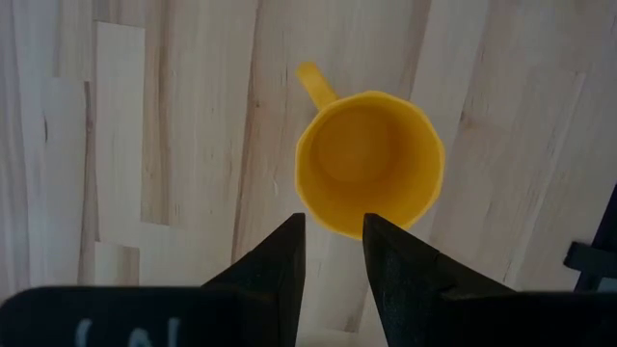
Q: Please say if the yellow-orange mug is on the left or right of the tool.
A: Right
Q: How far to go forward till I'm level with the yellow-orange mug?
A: 16.8 cm
